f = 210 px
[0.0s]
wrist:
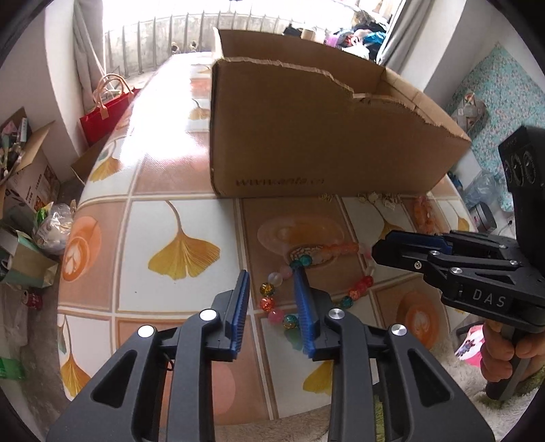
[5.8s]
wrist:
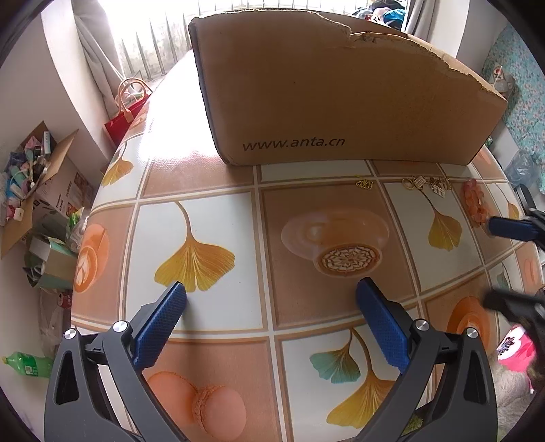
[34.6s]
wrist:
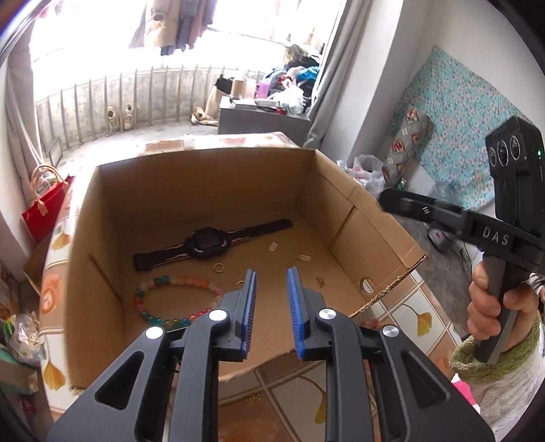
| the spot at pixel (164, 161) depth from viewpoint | 20.8 centimeters |
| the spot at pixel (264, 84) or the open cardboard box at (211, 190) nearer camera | the open cardboard box at (211, 190) |
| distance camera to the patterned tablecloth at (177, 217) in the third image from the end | 15.4 centimeters |
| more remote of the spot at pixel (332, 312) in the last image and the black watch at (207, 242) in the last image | the black watch at (207, 242) in the last image |
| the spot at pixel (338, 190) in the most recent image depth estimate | 26.8 centimeters |
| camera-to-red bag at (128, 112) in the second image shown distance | 66.9 centimeters |
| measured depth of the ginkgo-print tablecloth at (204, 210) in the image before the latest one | 13.9 centimeters |
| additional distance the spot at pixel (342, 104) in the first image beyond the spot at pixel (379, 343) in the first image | 4.4 centimeters |
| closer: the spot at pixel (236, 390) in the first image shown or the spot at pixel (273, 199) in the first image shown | the spot at pixel (236, 390) in the first image shown |
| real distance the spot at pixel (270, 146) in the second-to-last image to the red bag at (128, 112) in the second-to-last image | 92.9 centimeters |
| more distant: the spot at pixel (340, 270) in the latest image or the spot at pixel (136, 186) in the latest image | the spot at pixel (340, 270) in the latest image |
